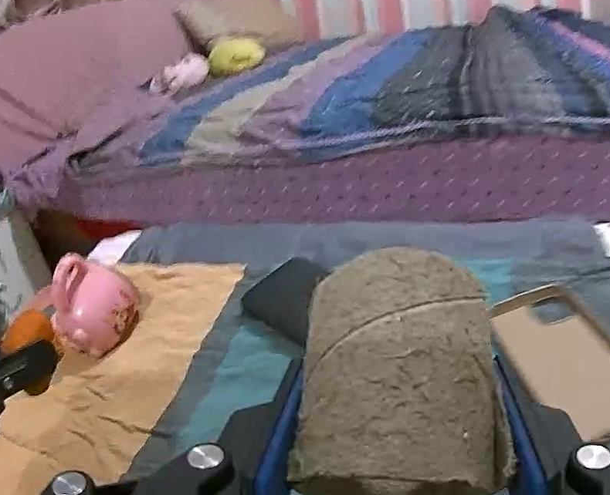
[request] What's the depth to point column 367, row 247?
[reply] 18.0 in
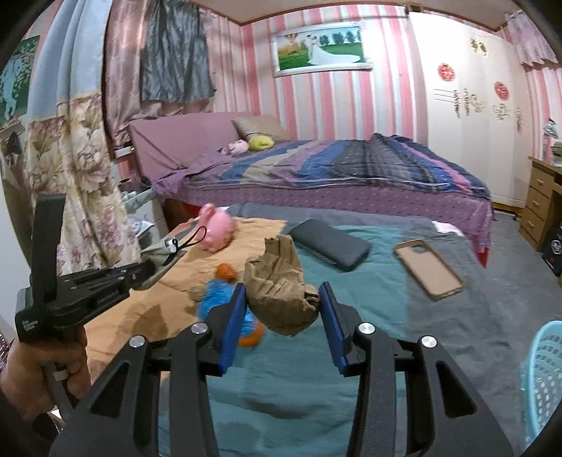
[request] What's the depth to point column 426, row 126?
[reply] 65.7 in
